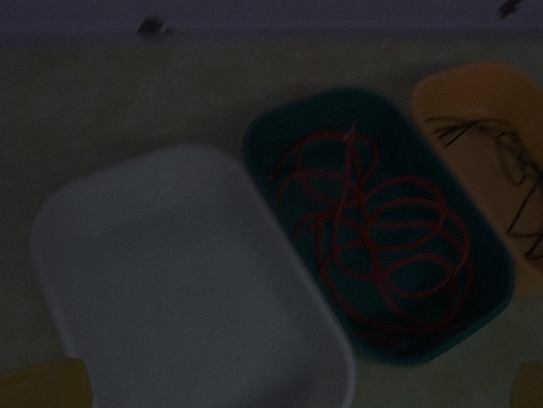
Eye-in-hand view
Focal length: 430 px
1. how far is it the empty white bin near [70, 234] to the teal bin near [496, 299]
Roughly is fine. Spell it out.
Thirty-four centimetres
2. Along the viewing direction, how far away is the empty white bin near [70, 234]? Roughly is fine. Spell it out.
Thirty-three centimetres
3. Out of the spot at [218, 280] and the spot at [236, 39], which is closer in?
The spot at [218, 280]
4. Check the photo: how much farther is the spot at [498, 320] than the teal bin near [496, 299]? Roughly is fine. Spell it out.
Five centimetres
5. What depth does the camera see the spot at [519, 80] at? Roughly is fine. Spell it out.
Forty-five centimetres
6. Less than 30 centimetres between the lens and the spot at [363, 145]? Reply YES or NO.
NO
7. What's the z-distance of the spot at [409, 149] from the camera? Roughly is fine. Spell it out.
Forty centimetres
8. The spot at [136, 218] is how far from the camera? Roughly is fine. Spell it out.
Thirty-eight centimetres
